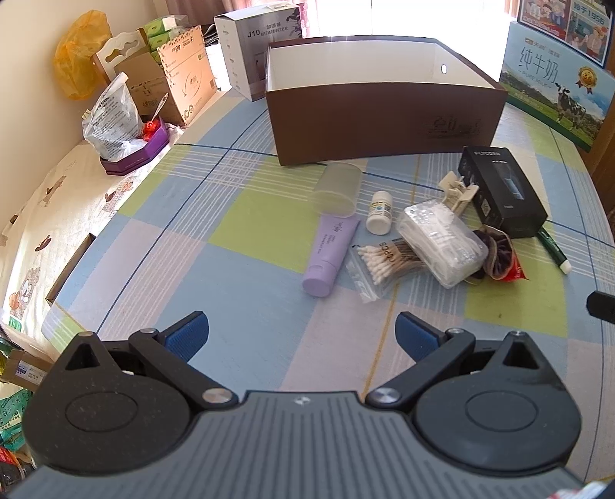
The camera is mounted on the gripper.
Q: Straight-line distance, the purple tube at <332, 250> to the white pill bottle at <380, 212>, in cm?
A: 7.1 cm.
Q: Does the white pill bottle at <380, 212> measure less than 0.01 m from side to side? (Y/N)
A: N.
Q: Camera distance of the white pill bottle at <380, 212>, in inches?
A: 11.8 in.
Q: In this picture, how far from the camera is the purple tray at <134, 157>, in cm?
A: 90.5 cm.
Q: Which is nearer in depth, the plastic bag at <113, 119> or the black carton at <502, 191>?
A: The black carton.
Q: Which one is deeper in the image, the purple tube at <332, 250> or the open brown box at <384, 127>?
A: The open brown box.
